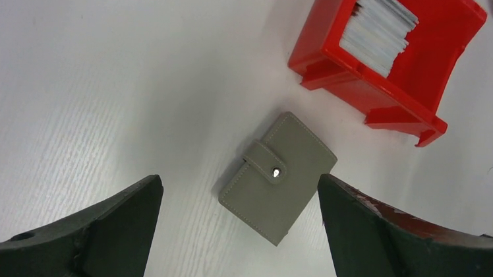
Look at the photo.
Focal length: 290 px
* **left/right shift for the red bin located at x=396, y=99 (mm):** right: 125
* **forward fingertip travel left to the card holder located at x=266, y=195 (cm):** 4.8
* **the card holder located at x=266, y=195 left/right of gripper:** right
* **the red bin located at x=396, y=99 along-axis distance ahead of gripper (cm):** 8.9
